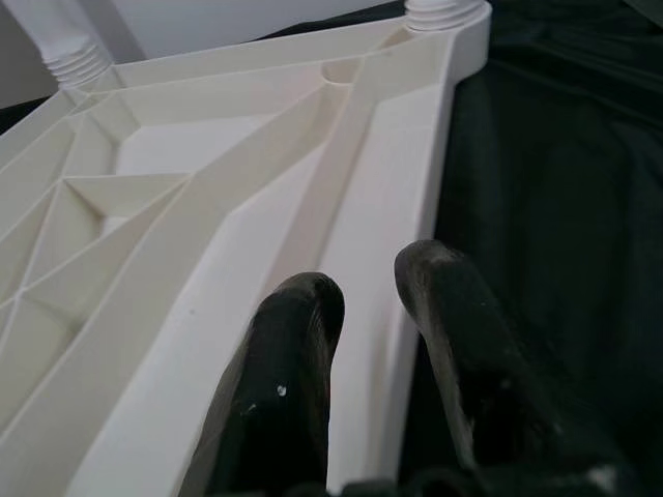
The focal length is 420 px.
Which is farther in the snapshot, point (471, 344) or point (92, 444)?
point (92, 444)

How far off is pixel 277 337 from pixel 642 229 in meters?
0.19

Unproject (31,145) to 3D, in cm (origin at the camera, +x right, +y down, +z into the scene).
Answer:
(-22.1, -7.2, 30.6)

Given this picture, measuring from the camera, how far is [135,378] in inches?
7.59

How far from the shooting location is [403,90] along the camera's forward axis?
0.27 m

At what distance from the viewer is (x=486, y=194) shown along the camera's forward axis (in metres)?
0.21

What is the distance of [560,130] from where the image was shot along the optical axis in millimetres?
242

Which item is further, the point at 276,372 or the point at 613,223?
the point at 613,223

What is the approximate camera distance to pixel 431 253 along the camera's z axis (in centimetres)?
8.5

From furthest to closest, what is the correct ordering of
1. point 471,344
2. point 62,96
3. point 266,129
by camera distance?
1. point 62,96
2. point 266,129
3. point 471,344

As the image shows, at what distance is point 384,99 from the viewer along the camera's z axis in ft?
0.89

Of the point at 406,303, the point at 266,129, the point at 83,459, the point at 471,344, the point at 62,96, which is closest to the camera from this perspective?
the point at 471,344

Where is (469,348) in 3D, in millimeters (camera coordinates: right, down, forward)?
(20, 15, 60)

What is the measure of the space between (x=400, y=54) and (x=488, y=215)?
12.0 cm

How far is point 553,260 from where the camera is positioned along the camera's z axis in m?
0.18

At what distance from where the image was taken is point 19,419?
0.491 feet

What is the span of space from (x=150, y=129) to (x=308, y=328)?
1.088ft

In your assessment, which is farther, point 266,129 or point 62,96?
point 62,96

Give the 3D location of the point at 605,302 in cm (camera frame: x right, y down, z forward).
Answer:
(10.6, 2.3, 16.2)

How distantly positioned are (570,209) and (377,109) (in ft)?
0.43

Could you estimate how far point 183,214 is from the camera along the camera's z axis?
0.841ft

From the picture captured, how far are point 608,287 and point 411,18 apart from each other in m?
0.20

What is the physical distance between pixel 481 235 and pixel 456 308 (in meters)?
0.14
